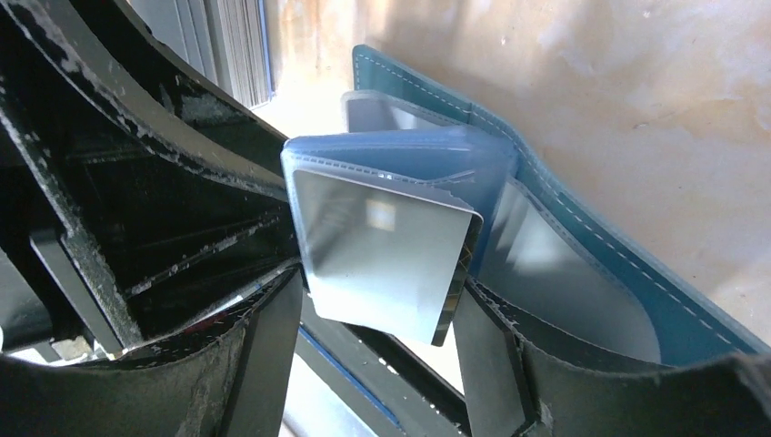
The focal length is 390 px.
As seen in the frame, on which horizontal side of the card holder located at (592,232) are the fingertips?
1: right 2: left
2: left
If the card holder located at (592,232) stays put, which way does the pale grey credit card located at (382,247) go to reach it, right or left?
1: right 2: left
1: right
